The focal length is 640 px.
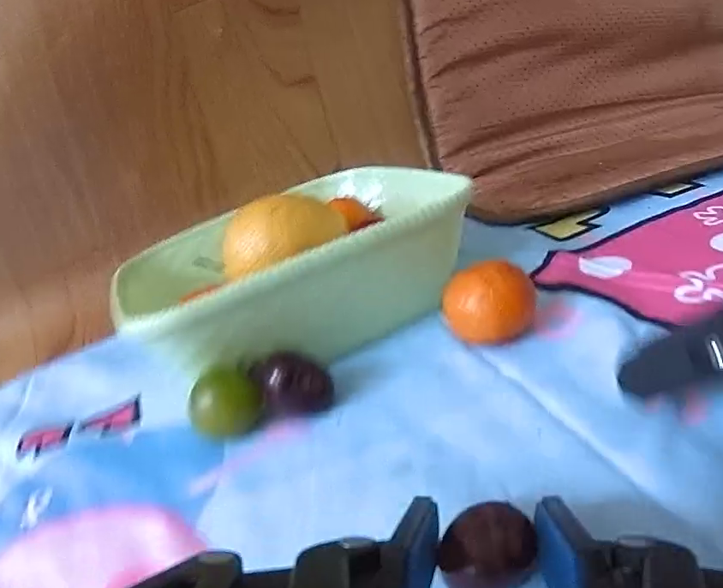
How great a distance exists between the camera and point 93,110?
419mm

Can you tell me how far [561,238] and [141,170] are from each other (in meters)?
0.302

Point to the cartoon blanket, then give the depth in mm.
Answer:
(396, 445), 216 mm

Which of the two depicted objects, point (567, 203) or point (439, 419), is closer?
point (439, 419)

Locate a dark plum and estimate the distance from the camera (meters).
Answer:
(487, 562), 0.133 meters

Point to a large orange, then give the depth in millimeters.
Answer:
[280, 232], 310 millimeters

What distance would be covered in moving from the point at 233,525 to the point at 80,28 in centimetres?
35.8

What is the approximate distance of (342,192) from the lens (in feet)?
1.372

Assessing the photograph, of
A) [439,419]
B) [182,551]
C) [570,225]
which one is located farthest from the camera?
[570,225]

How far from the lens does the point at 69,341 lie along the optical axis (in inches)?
17.44

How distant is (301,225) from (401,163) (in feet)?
0.705

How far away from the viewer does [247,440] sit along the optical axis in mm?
246

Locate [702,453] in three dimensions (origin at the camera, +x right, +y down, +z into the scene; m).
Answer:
(0.100, 0.046, 0.165)

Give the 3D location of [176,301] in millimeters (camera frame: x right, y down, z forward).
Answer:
(-116, 3, 386)

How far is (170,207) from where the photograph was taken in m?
0.468

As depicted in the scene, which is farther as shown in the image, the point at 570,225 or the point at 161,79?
the point at 161,79

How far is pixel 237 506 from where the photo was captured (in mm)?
212

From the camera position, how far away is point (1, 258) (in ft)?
1.424

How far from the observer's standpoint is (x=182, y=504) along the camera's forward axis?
221mm

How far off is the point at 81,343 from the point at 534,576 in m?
0.389
